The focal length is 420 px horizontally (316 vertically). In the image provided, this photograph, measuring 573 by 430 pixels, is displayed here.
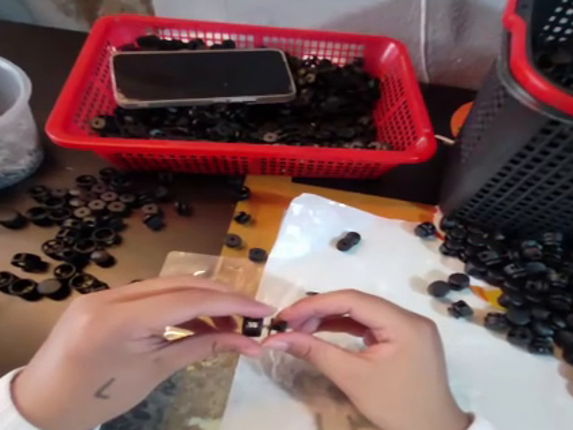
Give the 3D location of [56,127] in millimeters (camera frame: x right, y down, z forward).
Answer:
(-169, -85, 346)

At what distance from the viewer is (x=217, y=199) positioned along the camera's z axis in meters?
0.395

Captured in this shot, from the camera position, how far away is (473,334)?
1.010 ft

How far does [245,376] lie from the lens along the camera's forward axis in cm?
28.4

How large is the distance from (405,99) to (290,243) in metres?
0.220

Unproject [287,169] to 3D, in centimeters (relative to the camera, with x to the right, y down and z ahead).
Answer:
(0.4, -5.3, 39.4)

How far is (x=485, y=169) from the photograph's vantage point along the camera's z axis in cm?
31.7

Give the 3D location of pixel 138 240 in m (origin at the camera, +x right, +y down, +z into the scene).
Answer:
(-0.122, 0.030, 0.368)

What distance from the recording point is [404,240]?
0.370 m

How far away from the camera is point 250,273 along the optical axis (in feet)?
1.117

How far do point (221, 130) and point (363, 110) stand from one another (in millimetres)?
167

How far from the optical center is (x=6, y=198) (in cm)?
38.5

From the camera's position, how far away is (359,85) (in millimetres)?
471

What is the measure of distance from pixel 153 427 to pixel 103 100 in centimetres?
35.6

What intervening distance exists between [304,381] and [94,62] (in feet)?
1.293

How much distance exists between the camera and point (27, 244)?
352 mm

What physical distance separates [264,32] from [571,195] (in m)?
0.366

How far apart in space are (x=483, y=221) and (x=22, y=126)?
1.342 ft
